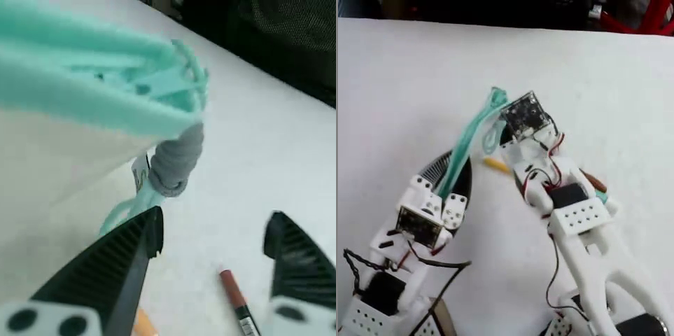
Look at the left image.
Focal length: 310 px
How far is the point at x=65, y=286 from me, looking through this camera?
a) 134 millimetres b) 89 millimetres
b) 89 millimetres
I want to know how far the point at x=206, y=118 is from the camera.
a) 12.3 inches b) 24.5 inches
a) 12.3 inches
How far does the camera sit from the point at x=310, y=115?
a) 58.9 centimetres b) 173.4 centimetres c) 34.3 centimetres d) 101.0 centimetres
c) 34.3 centimetres
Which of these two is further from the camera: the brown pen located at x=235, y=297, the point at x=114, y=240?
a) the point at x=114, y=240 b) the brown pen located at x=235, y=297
b) the brown pen located at x=235, y=297
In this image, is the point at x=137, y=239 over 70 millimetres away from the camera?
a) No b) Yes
b) Yes
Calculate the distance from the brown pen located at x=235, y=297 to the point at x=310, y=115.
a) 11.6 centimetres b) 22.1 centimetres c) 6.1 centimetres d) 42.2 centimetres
b) 22.1 centimetres
